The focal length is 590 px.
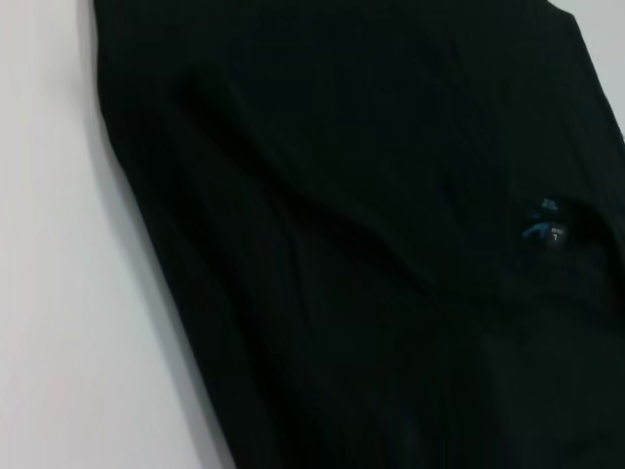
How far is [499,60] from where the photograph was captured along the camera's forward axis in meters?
0.433

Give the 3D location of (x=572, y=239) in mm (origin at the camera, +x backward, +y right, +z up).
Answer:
(-388, 173, -2)

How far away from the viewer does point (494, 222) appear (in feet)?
1.115

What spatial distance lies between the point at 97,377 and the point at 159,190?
67mm

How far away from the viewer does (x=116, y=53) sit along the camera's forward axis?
0.699 ft

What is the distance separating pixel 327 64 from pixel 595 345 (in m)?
0.224

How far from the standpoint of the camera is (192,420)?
0.180 metres

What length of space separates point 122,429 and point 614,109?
1.817 feet

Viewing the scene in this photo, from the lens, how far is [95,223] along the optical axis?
0.186m

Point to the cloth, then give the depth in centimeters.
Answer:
[370, 244], 25.4 centimeters

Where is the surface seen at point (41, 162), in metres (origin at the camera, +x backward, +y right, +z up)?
(-0.182, -0.080, 0.023)

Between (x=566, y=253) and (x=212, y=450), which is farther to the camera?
(x=566, y=253)

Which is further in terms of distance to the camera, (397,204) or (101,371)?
(397,204)

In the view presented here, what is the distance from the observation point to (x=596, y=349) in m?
0.351

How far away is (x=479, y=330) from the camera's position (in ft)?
0.921

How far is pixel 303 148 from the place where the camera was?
258 mm

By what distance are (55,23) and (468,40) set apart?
29.2 cm

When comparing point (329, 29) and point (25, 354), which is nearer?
point (25, 354)
